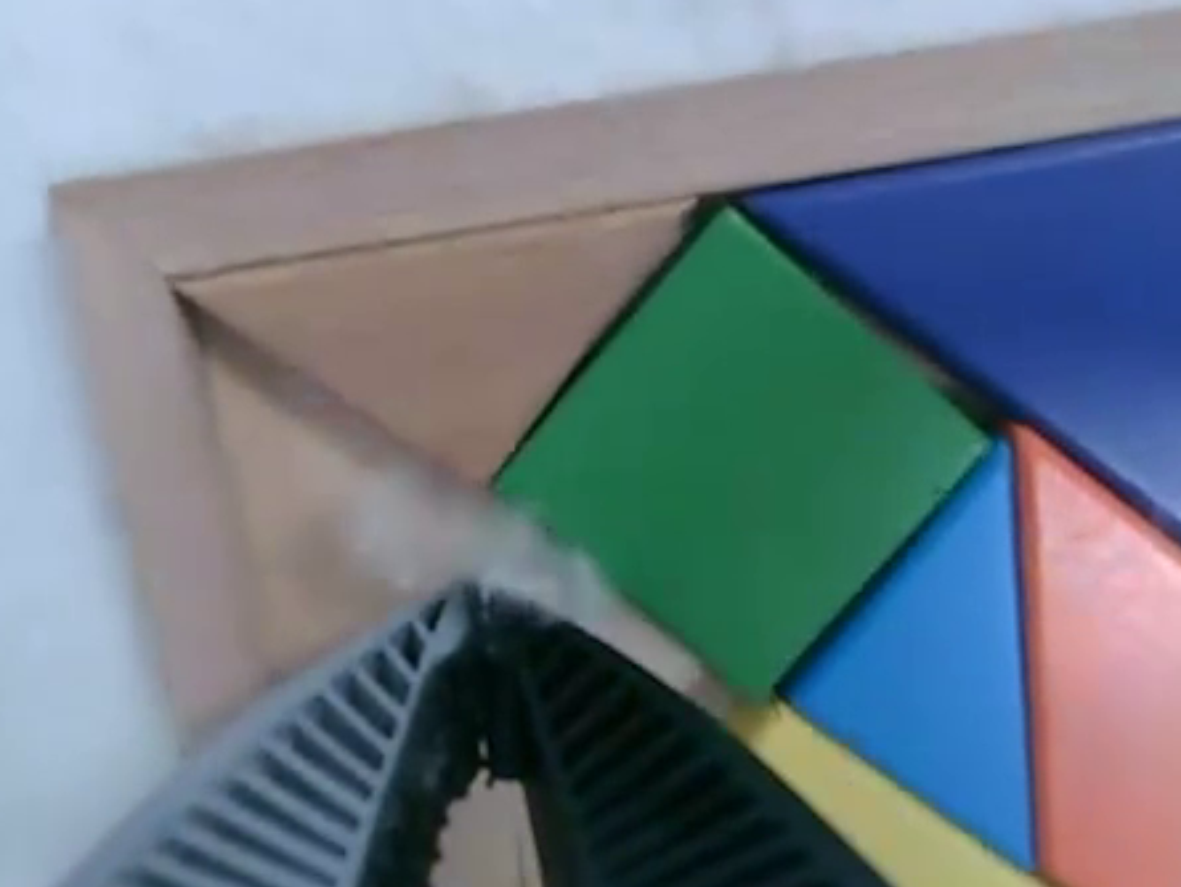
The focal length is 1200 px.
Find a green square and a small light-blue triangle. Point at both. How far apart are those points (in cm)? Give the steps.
Green square: at (744, 452), depth ≈ 10.7 cm
Small light-blue triangle: at (930, 665), depth ≈ 11.4 cm
Gap in the image plane ≈ 2.7 cm
Depth gap = 11.4 - 10.7 = 0.7 cm
Straight-line distance = √(gap in the image plane² + depth gap²) = √(2.7² + 0.7²) = 2.8 cm
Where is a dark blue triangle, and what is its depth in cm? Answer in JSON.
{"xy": [1062, 274], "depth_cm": 10.4}
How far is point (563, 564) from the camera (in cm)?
11.3
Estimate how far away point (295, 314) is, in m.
0.106
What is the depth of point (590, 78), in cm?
10.5
